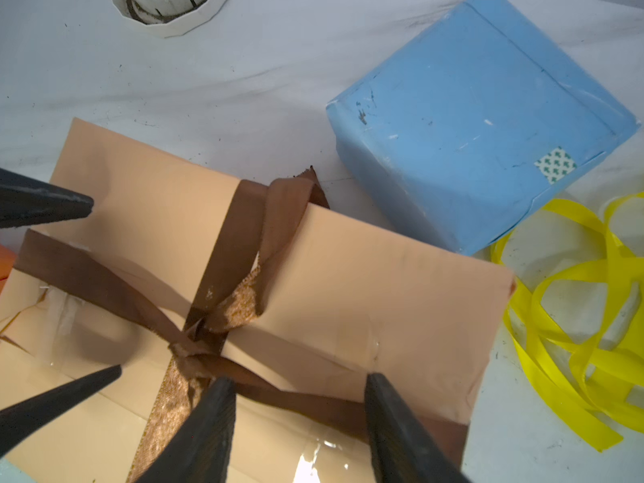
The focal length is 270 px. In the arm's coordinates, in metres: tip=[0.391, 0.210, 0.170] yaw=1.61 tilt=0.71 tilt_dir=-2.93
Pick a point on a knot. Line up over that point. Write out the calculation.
Knot: at (198, 351)
Spot straight below the gripper: (304, 376)
Gap right in the image ≈ -0.047 m
Gap up in the image ≈ 0.009 m
Image right, in the arm's axes = (cos(yaw), sin(yaw)) = (cos(1.61), sin(1.61)) = (-0.039, 0.999)
Image up, in the arm's axes = (-sin(yaw), cos(yaw)) = (-0.999, -0.039)
Move = gap right · image right + gap up · image up = -0.047 · (-0.039, 0.999) + 0.009 · (-0.999, -0.039) = (-0.007, -0.047) m
New position = tip + move = (0.391, 0.210) + (-0.007, -0.047) = (0.384, 0.163) m
Length of the move = √((-0.007)² + (-0.047)²) = 0.048 m
Lined up before the move (within 0.02 m)? 0.048 ≥ 0.02, so no
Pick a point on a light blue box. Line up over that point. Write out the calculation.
Light blue box: at (479, 126)
Spot straight below the gripper: (304, 376)
Gap right in the image ≈ 0.107 m
Gap up in the image ≈ 0.132 m
Image right, in the arm's axes = (cos(yaw), sin(yaw)) = (cos(1.61), sin(1.61)) = (-0.039, 0.999)
Image up, in the arm's axes = (-sin(yaw), cos(yaw)) = (-0.999, -0.039)
Move = gap right · image right + gap up · image up = 0.107 · (-0.039, 0.999) + 0.132 · (-0.999, -0.039) = (-0.136, 0.102) m
New position = tip + move = (0.391, 0.210) + (-0.136, 0.102) = (0.255, 0.312) m
Length of the move = √((-0.136)² + 0.102²) = 0.170 m
Lined up before the move (within 0.02 m)? 0.170 ≥ 0.02, so no
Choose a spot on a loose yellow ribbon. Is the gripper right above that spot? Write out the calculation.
Loose yellow ribbon: at (605, 313)
Spot straight below the gripper: (304, 376)
Gap right in the image ≈ 0.198 m
Gap up in the image ≈ 0.022 m
Image right, in the arm's axes = (cos(yaw), sin(yaw)) = (cos(1.61), sin(1.61)) = (-0.039, 0.999)
Image up, in the arm's axes = (-sin(yaw), cos(yaw)) = (-0.999, -0.039)
Move = gap right · image right + gap up · image up = 0.198 · (-0.039, 0.999) + 0.022 · (-0.999, -0.039) = (-0.030, 0.197) m
New position = tip + move = (0.391, 0.210) + (-0.030, 0.197) = (0.361, 0.407) m
Length of the move = √((-0.030)² + 0.197²) = 0.199 m
Lined up (within 0.02 m)? 0.199 ≥ 0.02, so no
